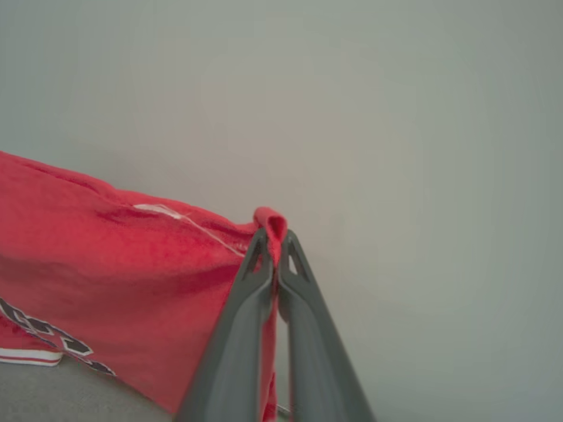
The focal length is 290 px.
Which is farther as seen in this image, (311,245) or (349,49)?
(311,245)

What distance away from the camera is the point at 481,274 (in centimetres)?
29.9

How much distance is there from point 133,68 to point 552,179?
40.3 centimetres

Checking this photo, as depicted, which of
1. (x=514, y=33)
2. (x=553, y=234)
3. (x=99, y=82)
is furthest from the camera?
(x=99, y=82)

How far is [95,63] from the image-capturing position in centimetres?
30.6

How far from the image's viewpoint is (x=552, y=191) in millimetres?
243

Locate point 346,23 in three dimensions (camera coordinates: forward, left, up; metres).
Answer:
(0.239, -0.053, 0.155)

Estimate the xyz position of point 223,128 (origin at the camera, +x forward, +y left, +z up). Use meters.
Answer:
(0.300, 0.061, 0.087)

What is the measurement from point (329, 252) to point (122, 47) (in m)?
0.316

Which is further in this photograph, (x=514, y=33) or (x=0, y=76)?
(x=0, y=76)

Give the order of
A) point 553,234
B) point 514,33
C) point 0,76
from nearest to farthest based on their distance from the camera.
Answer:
point 514,33
point 553,234
point 0,76

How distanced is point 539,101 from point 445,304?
21.5 centimetres

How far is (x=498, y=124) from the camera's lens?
0.774 ft

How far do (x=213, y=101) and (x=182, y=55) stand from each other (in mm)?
51

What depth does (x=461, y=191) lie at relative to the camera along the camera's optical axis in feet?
0.865

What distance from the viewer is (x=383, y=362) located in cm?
40.7

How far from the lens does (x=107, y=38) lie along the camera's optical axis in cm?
28.7

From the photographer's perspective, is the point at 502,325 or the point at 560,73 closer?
the point at 560,73

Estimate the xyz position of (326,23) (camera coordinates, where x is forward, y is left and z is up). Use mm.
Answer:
(243, -38, 159)

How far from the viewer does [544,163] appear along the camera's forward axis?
23.7 centimetres

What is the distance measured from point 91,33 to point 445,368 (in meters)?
0.578

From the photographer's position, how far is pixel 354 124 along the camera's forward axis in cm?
26.1

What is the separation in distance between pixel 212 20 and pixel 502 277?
0.373 meters
